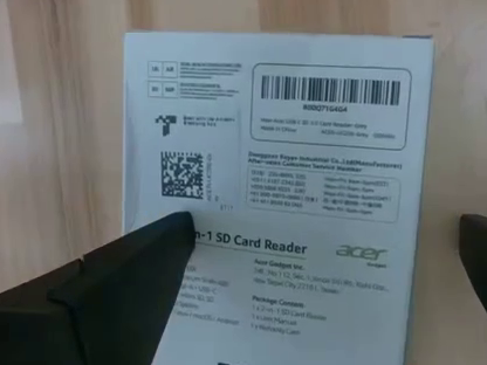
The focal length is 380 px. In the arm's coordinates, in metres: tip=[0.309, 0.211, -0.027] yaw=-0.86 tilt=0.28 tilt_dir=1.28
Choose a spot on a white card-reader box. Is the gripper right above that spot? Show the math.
White card-reader box: at (282, 171)
Going straight down, the gripper lands at: (326, 224)
Gap right in the picture ≈ -0.010 m
Gap up in the picture ≈ 0.017 m
Picture right, in the arm's axes = (cos(yaw), sin(yaw)) = (cos(-0.86), sin(-0.86)) = (0.652, -0.758)
Picture up, in the arm's axes = (-sin(yaw), cos(yaw)) = (0.758, 0.652)
Move = gap right × picture right + gap up × picture up = -0.010 × (0.652, -0.758) + 0.017 × (0.758, 0.652) = (0.006, 0.019) m
Target = tip + move = (0.309, 0.211) + (0.006, 0.019) = (0.315, 0.230) m
Length of the move = √(0.006² + 0.019²) = 0.01992 m
Lined up (within 0.02 m)? 0.01992 < 0.02, so yes
